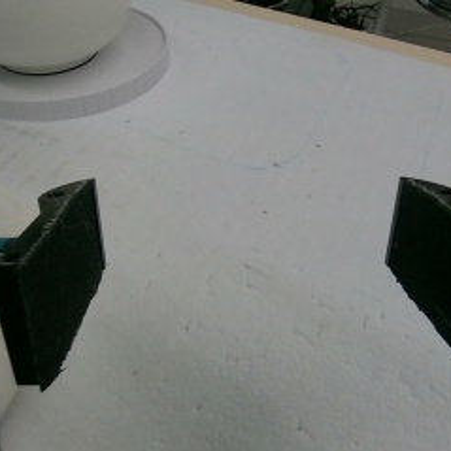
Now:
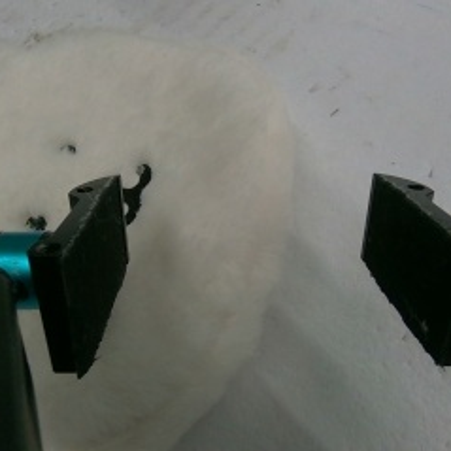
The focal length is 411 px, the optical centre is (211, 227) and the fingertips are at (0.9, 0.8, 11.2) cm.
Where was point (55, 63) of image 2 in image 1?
out of view
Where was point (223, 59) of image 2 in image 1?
out of view
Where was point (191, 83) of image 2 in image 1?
out of view
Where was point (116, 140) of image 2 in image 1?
out of view
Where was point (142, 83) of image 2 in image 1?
out of view
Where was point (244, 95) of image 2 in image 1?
[3, 217]
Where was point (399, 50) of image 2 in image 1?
[142, 170]
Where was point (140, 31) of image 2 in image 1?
out of view
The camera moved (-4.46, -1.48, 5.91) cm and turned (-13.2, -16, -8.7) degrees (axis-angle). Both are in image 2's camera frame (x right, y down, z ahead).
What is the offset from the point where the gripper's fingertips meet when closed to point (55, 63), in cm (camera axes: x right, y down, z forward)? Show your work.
In image 1: out of view, so can't triangulate
Depth by eye ≈ 18.1 cm
Right of the camera = (x − centre x) × depth / focal length = (55 − 211) × 18.1 / 411 = -6.9 cm
Down from the camera = (y − centre y) × depth / focal length = (63 − 227) × 18.1 / 411 = -7.2 cm
Offset = (right, down, depth) − fingertips = (-6.9, -7.2, 18.1) − (0.9, 0.8, 11.2) = (-7.8, -8.0, 6.9) cm
If I closed now, would that point be between the fingertips? no
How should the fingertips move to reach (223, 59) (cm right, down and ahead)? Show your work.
In image 1: out of view, so can't triangulate
Depth by eye ≈ 17.1 cm
Right of the camera = (x − centre x) × depth / focal length = (223 − 211) × 17.1 / 411 = 0.5 cm
Down from the camera = (y − centre y) × depth / focal length = (59 − 227) × 17.1 / 411 = -7.0 cm
Offset = (right, down, depth) − fingertips = (0.5, -7.0, 17.1) − (0.9, 0.8, 11.2) = (-0.4, -7.8, 5.9) cm
If I closed now, would that point be between the fingertips? no
